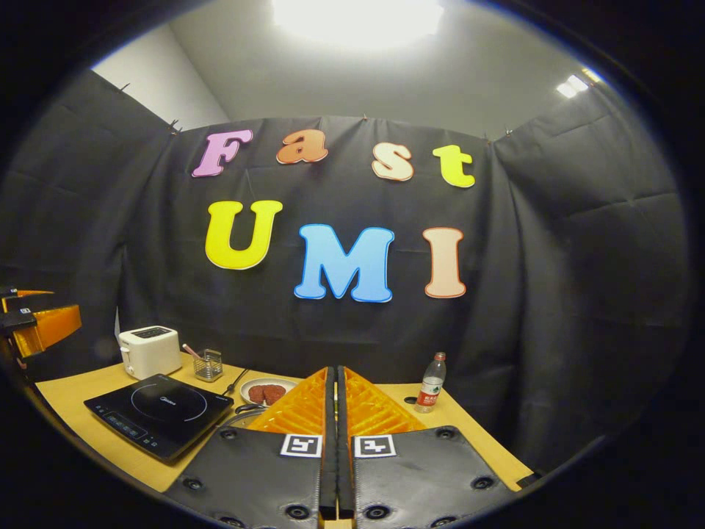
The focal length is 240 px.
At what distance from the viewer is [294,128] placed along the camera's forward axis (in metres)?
1.017

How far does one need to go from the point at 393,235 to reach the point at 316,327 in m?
0.491

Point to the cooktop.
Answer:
(158,415)

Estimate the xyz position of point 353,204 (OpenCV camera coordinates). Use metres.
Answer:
(0.007, -0.272, 0.916)

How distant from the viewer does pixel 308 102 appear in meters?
1.975

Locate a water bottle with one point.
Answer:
(430, 382)

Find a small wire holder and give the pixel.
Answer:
(208, 365)

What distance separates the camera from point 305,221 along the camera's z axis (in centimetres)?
90.1

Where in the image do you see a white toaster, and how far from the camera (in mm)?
(149, 351), 471 mm

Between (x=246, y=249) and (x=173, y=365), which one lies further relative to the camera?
(x=246, y=249)

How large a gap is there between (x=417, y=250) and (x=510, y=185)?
64.2cm

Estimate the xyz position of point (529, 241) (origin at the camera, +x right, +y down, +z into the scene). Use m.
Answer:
(0.724, -0.111, 0.761)

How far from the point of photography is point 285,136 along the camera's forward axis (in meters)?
0.998

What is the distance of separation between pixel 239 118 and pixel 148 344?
9.169 ft

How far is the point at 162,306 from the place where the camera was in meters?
0.782

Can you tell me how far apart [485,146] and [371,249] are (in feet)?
3.214

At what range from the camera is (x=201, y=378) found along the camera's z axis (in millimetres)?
579

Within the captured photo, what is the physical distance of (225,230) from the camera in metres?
0.875

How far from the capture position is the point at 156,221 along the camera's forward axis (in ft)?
2.669

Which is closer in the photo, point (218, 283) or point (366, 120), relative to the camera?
point (218, 283)

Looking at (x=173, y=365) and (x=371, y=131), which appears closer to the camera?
(x=173, y=365)
